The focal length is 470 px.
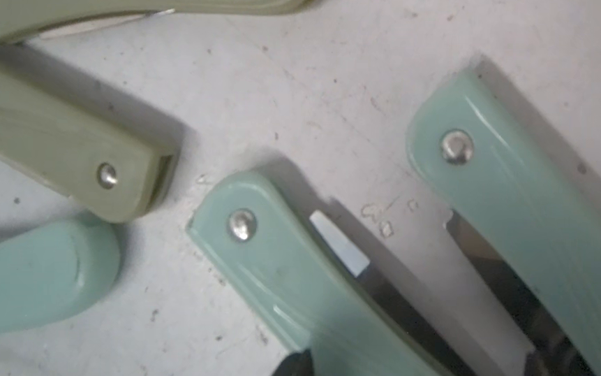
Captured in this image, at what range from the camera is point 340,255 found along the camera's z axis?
0.356 feet

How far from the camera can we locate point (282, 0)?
0.10 meters

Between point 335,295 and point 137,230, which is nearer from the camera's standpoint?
point 335,295

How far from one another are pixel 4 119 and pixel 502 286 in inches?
4.77

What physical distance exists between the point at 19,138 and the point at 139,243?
1.43 inches

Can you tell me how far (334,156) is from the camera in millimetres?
107

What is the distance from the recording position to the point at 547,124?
0.284 ft

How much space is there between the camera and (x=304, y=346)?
108 mm

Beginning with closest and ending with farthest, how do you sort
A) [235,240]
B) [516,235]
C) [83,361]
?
[516,235] → [235,240] → [83,361]

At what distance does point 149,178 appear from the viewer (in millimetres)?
119

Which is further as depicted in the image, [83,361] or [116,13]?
[83,361]

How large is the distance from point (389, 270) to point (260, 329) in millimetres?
34

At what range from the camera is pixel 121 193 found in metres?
0.12

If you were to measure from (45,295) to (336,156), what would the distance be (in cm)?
7.5

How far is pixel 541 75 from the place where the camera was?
0.09 m

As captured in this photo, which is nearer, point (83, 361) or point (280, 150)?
point (280, 150)

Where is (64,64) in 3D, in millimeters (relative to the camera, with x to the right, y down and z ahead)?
(-58, -31, 135)

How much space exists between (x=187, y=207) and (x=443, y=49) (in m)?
0.07

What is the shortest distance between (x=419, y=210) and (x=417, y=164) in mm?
11

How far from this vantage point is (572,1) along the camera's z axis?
81 millimetres

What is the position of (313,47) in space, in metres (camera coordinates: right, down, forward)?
(0.003, -0.030, 0.106)

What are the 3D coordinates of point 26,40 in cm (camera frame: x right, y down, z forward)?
(-6.8, -3.7, 13.9)

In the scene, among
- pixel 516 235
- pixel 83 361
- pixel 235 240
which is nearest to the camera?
pixel 516 235
